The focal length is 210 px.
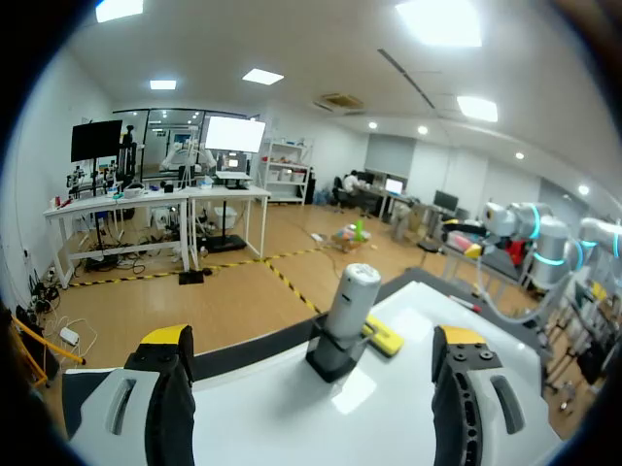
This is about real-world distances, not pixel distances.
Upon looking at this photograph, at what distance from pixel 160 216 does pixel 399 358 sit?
3277mm

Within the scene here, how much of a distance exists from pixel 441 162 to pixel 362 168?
2.557m

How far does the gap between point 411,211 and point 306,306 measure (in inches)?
112.14

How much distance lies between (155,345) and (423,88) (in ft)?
11.274

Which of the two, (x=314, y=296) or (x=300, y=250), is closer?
(x=314, y=296)

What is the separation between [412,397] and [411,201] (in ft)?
16.094

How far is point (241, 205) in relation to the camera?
13.677 ft

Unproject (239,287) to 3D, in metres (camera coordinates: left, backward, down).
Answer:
(0.660, -1.671, 0.415)

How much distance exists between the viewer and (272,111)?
410.7 cm

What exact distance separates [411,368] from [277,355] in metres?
0.260

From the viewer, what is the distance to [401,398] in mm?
251

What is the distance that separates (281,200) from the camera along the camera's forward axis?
4720 mm

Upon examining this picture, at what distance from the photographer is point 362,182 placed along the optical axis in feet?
18.268

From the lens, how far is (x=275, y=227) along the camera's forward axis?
325.1cm

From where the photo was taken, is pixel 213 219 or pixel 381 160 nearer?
pixel 213 219

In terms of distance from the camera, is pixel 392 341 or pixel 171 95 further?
pixel 171 95

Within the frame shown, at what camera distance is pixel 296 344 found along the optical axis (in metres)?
0.356

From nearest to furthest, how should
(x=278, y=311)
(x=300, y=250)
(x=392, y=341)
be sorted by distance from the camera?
(x=392, y=341) < (x=278, y=311) < (x=300, y=250)

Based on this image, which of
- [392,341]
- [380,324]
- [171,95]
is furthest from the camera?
[171,95]

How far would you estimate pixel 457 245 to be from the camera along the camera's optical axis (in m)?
1.346

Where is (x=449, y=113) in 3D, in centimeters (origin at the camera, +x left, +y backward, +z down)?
(-233.4, -251.6, -222.2)

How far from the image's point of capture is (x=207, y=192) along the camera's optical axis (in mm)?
1598

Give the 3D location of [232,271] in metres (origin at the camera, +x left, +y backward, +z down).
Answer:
(0.806, -1.876, 0.304)
